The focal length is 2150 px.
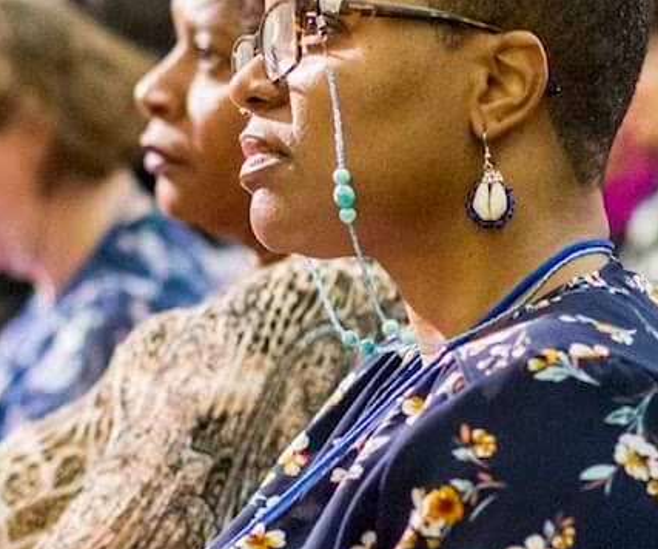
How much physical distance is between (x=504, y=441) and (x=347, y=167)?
0.26 meters

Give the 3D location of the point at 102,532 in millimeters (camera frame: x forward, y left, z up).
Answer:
(1665, 176, -201)

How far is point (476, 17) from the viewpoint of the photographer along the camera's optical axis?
1.37 metres

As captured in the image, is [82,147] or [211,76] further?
[82,147]

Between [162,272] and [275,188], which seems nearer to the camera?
[275,188]

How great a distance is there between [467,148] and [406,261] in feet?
0.31

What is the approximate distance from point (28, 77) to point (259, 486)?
1189 mm

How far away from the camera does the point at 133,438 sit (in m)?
1.73

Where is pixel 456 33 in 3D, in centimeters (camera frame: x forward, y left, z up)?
(137, -8, 15)

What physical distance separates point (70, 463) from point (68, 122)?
2.88 ft

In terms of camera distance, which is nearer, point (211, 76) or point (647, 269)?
point (211, 76)

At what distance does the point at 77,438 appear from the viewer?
1.87 m

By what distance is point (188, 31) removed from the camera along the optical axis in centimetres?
199

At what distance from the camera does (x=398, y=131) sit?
4.53ft

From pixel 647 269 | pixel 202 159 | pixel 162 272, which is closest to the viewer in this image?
pixel 202 159

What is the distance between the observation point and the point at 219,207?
1996mm

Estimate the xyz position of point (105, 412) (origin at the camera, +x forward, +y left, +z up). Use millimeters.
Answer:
(1866, 195, -120)

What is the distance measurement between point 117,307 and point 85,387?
0.13m

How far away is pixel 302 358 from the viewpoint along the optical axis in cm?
173

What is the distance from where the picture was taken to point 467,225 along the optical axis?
54.9 inches

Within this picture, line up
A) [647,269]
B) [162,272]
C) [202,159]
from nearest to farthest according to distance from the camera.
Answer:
[202,159] → [162,272] → [647,269]

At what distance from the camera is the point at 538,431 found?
1.21 metres

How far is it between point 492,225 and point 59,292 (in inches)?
52.0
